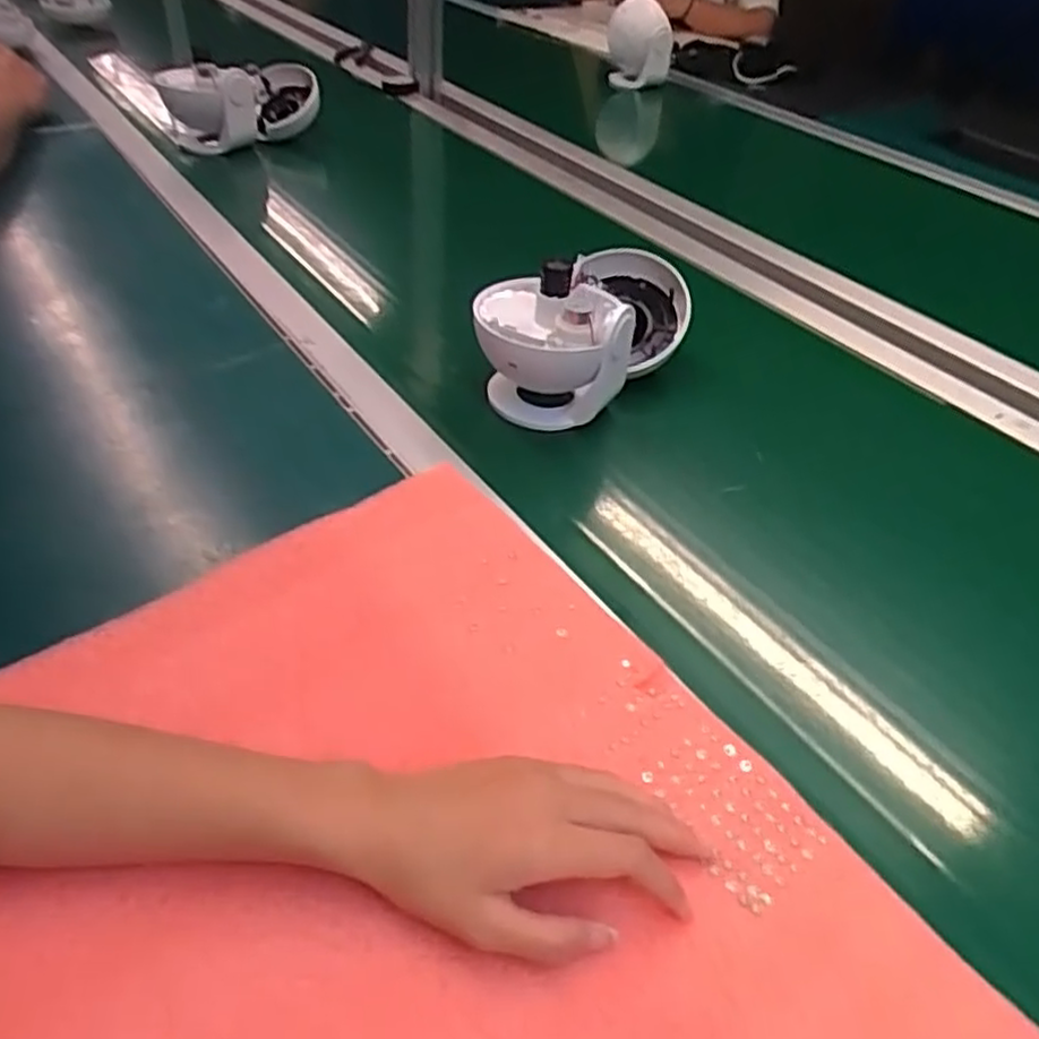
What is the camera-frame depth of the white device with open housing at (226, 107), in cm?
108.2
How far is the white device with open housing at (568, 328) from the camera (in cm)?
65.3
